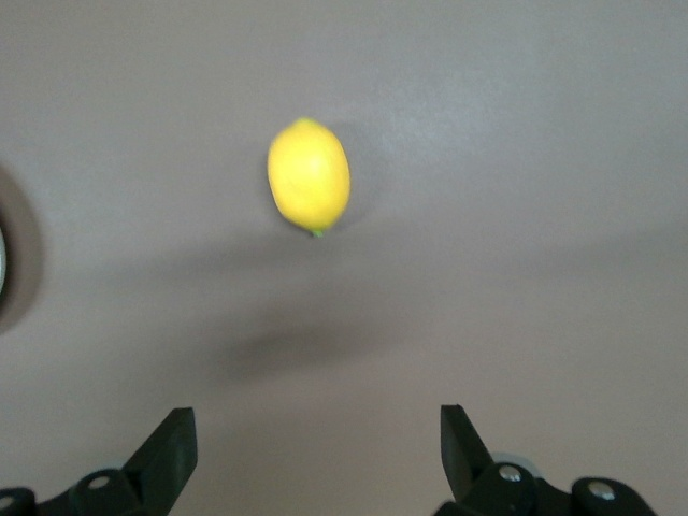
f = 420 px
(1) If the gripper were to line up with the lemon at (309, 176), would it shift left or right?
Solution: left
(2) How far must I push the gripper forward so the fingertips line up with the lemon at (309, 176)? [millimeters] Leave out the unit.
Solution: 149
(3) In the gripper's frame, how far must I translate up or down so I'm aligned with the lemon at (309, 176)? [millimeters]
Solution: up 103
